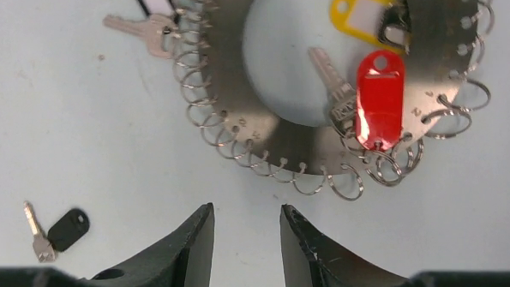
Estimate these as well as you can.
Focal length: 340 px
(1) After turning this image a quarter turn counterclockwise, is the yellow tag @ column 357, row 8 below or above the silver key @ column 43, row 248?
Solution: Above
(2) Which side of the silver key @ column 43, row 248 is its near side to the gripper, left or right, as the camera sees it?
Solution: Right
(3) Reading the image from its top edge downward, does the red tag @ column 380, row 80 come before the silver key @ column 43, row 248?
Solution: Yes
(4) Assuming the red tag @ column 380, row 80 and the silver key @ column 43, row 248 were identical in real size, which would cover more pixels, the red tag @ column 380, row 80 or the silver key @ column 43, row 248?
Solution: The red tag
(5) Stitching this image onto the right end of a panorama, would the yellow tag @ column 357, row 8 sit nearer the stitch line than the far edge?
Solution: No
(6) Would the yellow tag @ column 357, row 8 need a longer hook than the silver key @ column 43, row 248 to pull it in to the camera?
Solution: No
